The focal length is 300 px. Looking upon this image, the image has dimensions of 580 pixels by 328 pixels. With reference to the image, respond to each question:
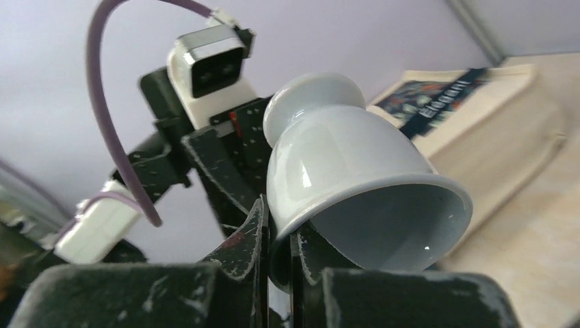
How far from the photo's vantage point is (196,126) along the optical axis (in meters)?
0.225

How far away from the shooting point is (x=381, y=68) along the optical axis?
2.340 ft

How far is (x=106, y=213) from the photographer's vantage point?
1.193 feet

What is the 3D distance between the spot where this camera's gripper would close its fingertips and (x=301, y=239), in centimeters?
5.6

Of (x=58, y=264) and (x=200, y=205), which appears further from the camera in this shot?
(x=200, y=205)

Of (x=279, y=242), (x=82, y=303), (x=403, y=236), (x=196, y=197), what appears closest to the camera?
(x=82, y=303)

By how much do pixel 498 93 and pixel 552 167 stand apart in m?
0.136

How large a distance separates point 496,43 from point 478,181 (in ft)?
1.515

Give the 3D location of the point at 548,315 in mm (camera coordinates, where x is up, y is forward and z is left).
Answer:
(-166, 325, -286)

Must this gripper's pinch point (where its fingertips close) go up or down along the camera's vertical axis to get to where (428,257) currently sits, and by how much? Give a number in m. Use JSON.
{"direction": "down", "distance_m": 0.024}

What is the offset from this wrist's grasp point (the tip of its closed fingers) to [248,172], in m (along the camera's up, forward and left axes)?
(0.015, 0.092, 0.030)

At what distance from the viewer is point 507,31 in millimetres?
653

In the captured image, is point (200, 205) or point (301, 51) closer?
point (301, 51)

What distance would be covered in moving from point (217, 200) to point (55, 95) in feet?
2.054

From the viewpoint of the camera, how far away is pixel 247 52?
21.7 centimetres

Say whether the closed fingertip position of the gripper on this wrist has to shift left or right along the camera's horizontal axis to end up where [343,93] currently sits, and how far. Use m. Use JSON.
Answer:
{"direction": "right", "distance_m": 0.035}

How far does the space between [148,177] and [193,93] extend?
13.2cm

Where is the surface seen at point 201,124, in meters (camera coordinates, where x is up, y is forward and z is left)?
(0.032, 0.226, 0.068)

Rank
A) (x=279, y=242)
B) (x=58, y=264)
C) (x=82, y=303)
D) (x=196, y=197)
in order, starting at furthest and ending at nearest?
(x=196, y=197) > (x=58, y=264) > (x=279, y=242) > (x=82, y=303)

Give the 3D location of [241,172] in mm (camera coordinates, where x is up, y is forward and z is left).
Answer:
(-5, 240, 40)

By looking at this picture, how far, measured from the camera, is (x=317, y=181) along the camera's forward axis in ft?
0.354

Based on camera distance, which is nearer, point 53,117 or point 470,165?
point 470,165

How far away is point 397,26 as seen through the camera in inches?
27.16

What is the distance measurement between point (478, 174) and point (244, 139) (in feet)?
1.252

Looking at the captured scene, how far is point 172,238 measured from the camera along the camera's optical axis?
0.771m

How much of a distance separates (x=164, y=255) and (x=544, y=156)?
0.832m

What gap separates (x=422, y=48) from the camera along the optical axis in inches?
27.99
